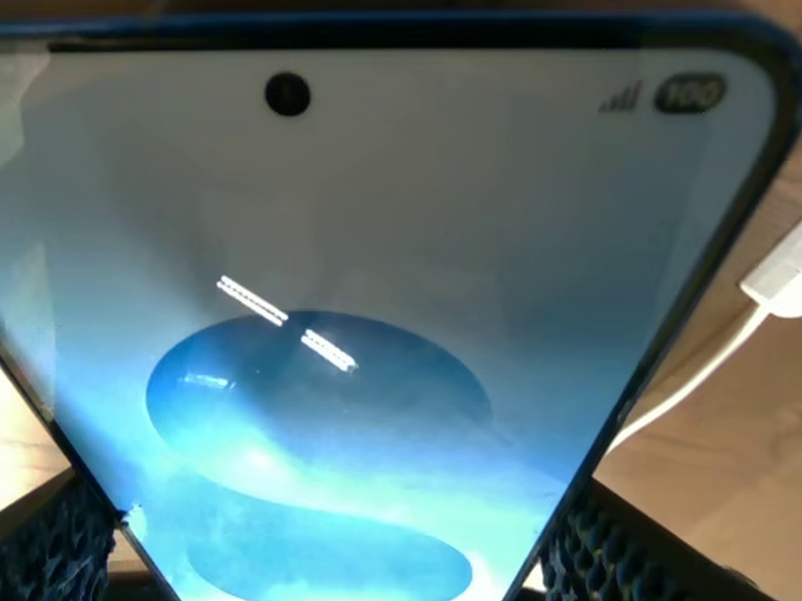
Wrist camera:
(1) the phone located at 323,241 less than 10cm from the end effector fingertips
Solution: Yes
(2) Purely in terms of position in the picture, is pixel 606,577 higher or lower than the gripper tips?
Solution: Lower
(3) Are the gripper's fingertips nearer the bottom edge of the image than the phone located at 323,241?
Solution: Yes
